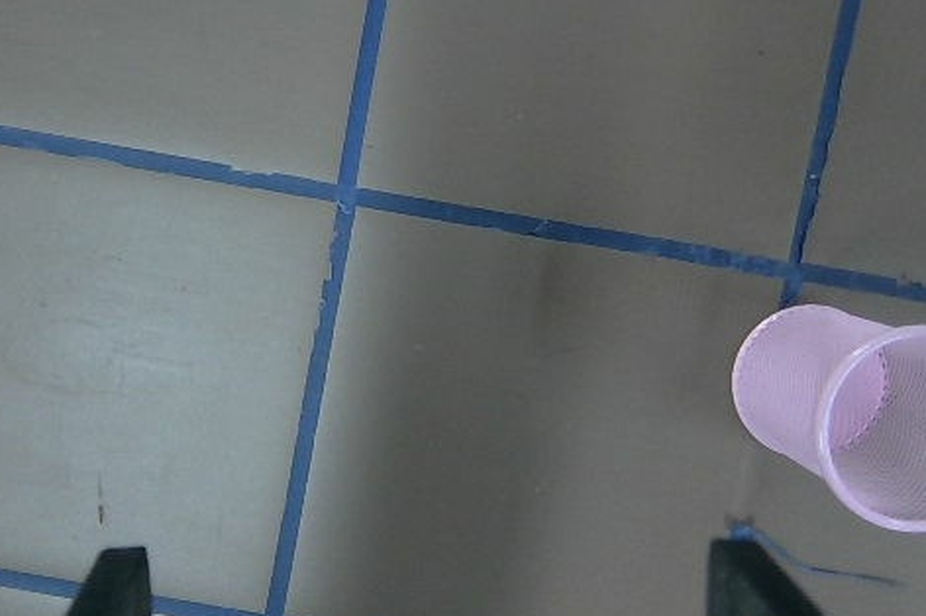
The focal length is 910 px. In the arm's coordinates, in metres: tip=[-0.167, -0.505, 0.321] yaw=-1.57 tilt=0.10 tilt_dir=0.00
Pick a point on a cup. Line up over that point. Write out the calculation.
Cup: pixel (868, 418)
Where the gripper would land: (381, 334)
Offset right in the image: about 0.254 m
Offset up in the image: about -0.049 m
Image right, in the arm's axes = (cos(yaw), sin(yaw)) = (cos(-1.57), sin(-1.57)) = (0.001, -1.000)
Image up, in the arm's axes = (-sin(yaw), cos(yaw)) = (1.000, 0.001)
Move = offset right * image right + offset up * image up = 0.254 * (0.001, -1.000) + (-0.049) * (1.000, 0.001) = (-0.049, -0.254) m
New position = tip + move = (-0.167, -0.505) + (-0.049, -0.254) = (-0.216, -0.759) m
Length of the move = sqrt((-0.049)^2 + (-0.254)^2) = 0.259 m
Already lined up (within 0.02 m)? 0.259 >= 0.02, so no
